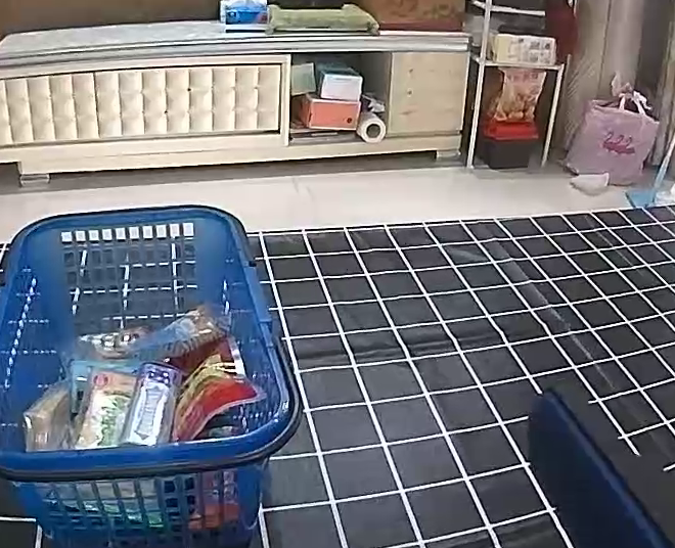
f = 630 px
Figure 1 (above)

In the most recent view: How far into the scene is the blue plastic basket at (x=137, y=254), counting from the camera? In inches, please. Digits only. 19.8
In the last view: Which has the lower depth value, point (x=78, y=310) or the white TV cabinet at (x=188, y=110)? point (x=78, y=310)
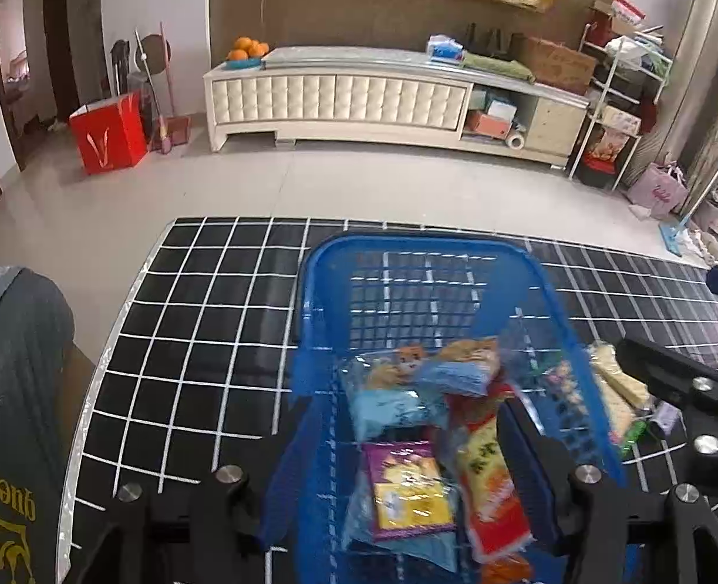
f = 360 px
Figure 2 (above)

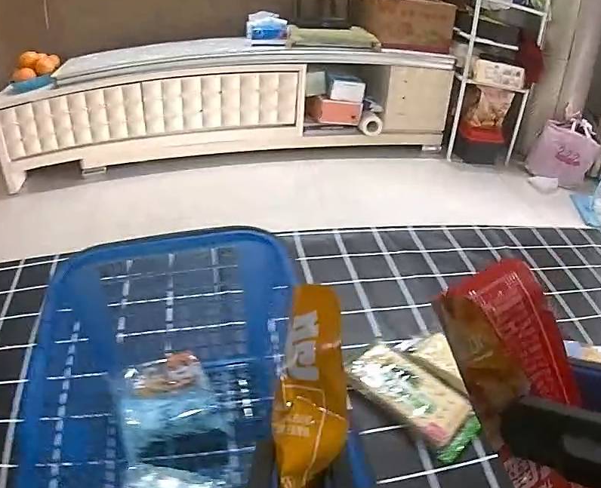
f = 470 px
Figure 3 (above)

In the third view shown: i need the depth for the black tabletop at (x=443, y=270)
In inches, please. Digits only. 21.0
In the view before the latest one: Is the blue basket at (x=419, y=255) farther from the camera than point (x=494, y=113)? No.
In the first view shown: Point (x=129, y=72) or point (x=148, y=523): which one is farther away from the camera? point (x=129, y=72)
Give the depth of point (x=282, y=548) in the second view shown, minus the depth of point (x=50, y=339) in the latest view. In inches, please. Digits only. -1.5
